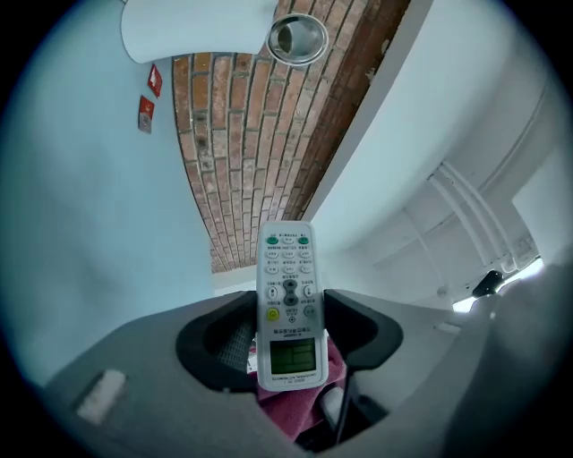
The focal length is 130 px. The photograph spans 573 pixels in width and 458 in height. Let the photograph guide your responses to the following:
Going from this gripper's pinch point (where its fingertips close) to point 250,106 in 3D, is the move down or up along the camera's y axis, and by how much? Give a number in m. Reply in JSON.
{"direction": "up", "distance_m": 0.445}

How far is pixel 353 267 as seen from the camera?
2155 millimetres

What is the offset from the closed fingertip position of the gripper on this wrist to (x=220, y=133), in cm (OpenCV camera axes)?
(-25.0, -37.4, 28.1)

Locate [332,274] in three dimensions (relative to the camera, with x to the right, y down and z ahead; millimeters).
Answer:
(662, 766, 1968)

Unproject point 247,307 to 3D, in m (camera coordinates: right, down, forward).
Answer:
(-0.025, 0.050, 0.072)

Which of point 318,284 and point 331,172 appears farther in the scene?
point 331,172

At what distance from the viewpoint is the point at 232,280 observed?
58.28 inches

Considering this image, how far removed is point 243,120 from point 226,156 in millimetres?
156

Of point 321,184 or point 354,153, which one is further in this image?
point 321,184

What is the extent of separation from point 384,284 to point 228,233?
2.686m

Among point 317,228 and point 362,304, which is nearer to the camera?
point 362,304

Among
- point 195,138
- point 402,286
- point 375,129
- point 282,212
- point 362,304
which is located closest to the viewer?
point 362,304

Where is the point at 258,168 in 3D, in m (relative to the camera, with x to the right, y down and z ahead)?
(-0.143, -0.256, 0.579)

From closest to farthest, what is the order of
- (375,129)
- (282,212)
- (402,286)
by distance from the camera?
(375,129), (282,212), (402,286)

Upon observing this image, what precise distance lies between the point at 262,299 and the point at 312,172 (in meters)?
0.733

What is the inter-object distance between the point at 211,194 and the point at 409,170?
1.340 metres

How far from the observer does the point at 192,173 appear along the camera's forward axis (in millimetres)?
464

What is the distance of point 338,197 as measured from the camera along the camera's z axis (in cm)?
76.9

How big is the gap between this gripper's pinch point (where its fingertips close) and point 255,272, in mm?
1673

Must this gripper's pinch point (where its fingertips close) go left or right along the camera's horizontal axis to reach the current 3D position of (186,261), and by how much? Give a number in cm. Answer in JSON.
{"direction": "left", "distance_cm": 34.8}

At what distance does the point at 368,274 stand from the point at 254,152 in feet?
8.337

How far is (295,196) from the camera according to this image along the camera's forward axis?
0.838 meters

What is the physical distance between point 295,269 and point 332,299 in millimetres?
32

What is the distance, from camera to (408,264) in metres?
1.742

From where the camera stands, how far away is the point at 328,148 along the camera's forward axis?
1.984 feet

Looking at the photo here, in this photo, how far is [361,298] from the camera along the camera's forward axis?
0.225 feet

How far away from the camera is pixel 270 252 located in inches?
3.77
